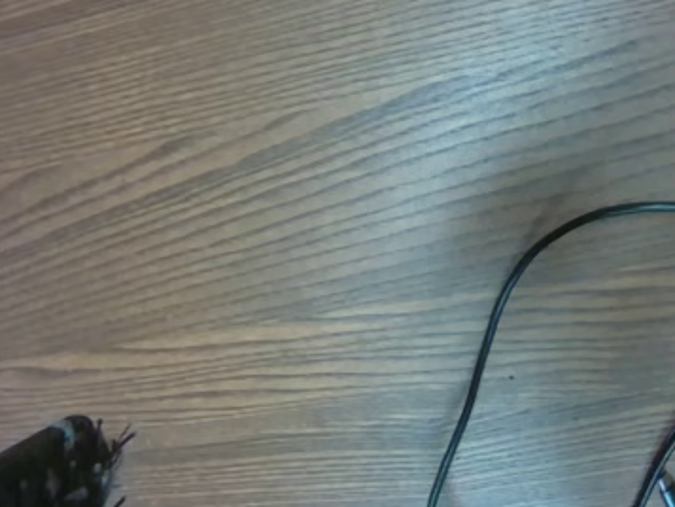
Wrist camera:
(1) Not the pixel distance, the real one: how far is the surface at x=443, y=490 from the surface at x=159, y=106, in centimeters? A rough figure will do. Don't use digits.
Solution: twenty-nine centimetres
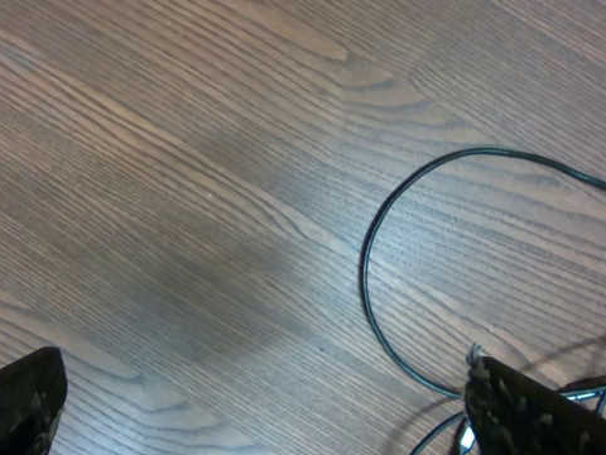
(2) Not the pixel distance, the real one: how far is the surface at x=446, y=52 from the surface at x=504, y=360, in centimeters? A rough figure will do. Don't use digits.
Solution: twenty-four centimetres
